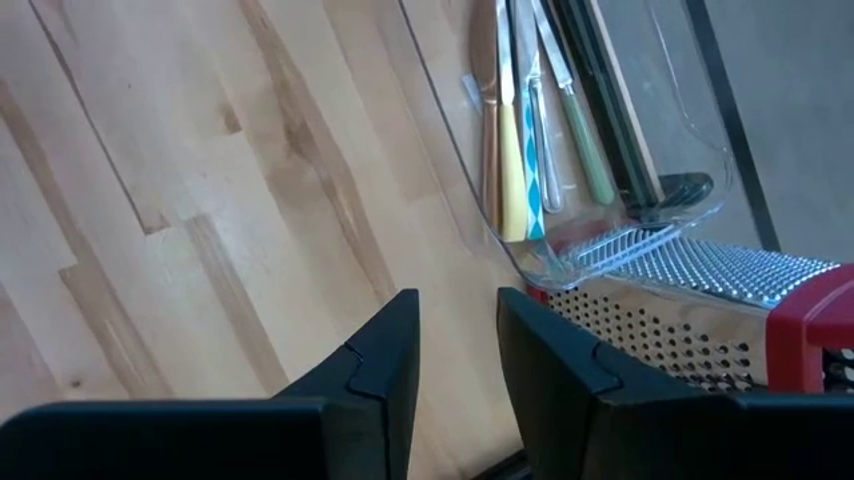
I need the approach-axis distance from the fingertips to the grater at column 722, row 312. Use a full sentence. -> Along the gripper's pointing direction, the grater at column 722, row 312 lies ahead of the fingertips by 8.3cm.
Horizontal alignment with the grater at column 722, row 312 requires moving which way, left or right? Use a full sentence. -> In the photo, the grater at column 722, row 312 is found to the right of the gripper.
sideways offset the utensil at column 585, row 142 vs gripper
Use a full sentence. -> The left/right displacement of the utensil at column 585, row 142 relative to the tool tip is 12.4cm to the right.
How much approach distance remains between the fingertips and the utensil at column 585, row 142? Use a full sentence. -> In the pointing direction, the distance still to close between the jaws and the utensil at column 585, row 142 is 27.4cm.
